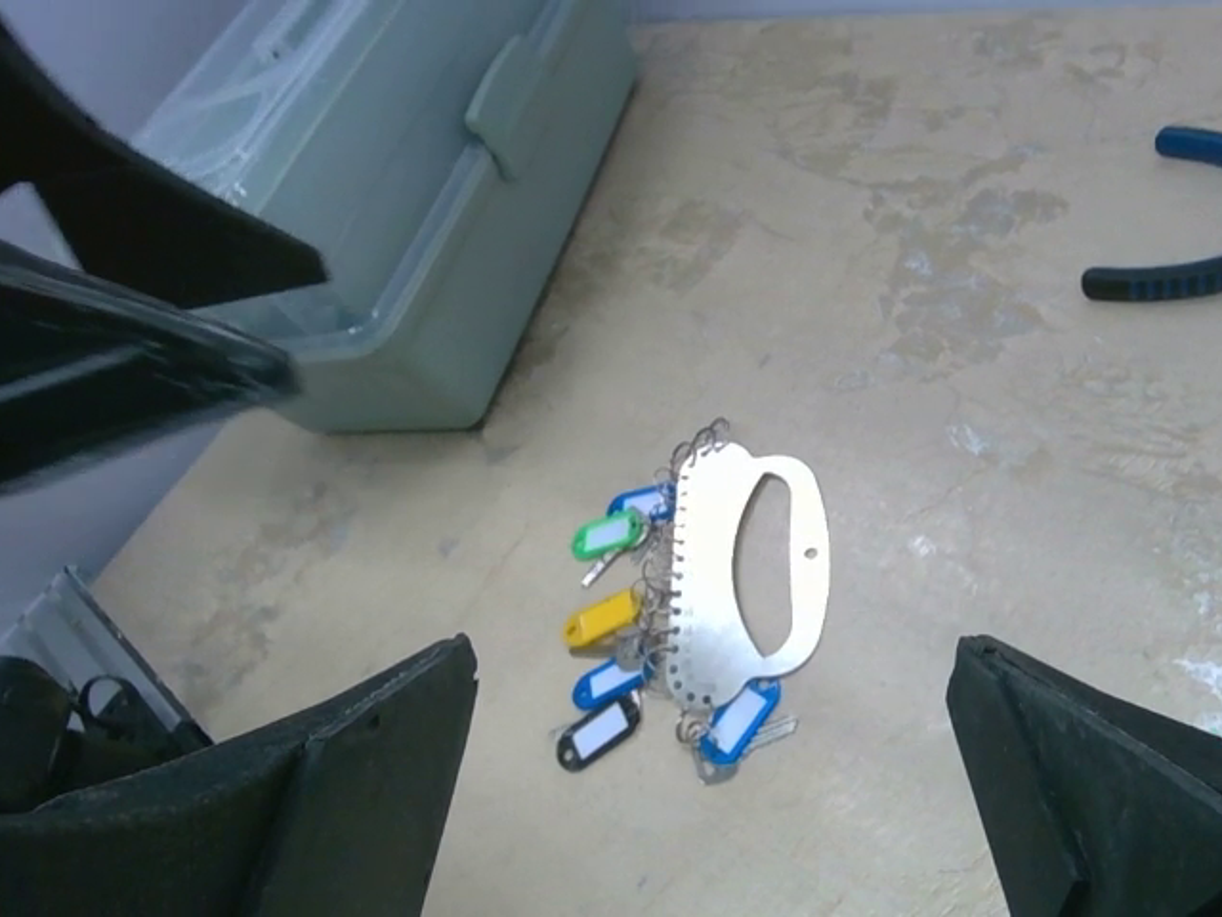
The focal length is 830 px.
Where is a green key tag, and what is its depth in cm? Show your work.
Pixel: (613, 533)
Edges: (571, 548), (647, 522)
Apparent size = sqrt((647 - 571)^2 + (548 - 522)^2) = 80 px
Real size ≈ 4.9 cm
Distance from the camera = focal length * real size / apparent size = 830 * 4.9 / 80 = 50.8 cm
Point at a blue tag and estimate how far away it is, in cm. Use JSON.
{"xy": [608, 682], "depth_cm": 42.5}
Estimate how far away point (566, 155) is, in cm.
63.6
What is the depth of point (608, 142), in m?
0.714
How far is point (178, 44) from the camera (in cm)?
64.6
